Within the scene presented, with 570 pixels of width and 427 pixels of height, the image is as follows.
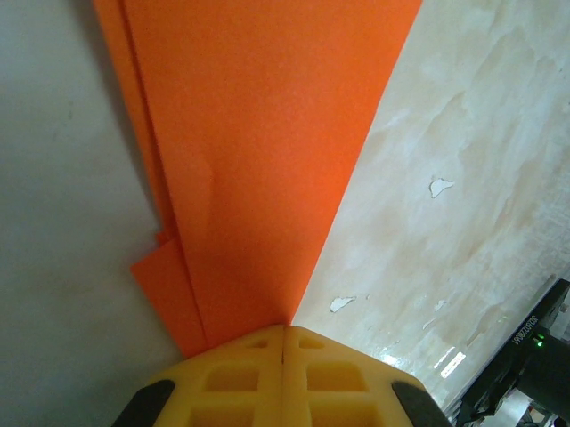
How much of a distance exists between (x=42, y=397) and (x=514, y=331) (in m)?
0.381

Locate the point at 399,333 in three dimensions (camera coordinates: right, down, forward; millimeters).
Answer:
(51, 49, 147)

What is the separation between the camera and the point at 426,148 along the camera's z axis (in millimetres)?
104

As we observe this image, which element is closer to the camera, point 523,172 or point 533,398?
point 523,172

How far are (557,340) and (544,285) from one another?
0.174 feet

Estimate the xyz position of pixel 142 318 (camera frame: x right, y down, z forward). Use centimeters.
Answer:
(-2.6, 1.9, 6.5)

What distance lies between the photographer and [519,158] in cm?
15.6

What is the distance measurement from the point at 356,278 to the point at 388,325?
41 mm

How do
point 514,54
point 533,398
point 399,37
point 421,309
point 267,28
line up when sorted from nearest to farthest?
1. point 267,28
2. point 399,37
3. point 514,54
4. point 421,309
5. point 533,398

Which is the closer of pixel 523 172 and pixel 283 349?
pixel 283 349

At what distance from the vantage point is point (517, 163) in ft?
0.515

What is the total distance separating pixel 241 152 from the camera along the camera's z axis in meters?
0.060

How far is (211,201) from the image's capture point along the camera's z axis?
0.061 m

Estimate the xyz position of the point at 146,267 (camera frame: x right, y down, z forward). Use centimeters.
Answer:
(-2.3, 0.9, 6.1)

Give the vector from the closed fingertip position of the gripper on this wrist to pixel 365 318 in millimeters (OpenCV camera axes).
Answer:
(29, 2, 28)

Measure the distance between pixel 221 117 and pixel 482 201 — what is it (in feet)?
0.438

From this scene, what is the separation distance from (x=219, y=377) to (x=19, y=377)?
34 millimetres

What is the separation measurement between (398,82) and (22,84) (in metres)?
0.076

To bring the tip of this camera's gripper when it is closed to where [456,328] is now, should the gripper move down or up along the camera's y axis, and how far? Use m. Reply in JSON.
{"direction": "down", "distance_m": 0.030}

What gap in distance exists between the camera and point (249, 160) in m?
0.062

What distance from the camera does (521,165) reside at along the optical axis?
6.35 inches

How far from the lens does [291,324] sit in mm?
96

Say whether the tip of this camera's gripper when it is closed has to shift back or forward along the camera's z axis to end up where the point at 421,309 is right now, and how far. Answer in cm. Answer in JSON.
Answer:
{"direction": "forward", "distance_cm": 5.8}

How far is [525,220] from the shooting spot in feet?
0.660

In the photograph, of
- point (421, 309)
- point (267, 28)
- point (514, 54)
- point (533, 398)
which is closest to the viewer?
point (267, 28)

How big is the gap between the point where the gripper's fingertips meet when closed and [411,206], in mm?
59
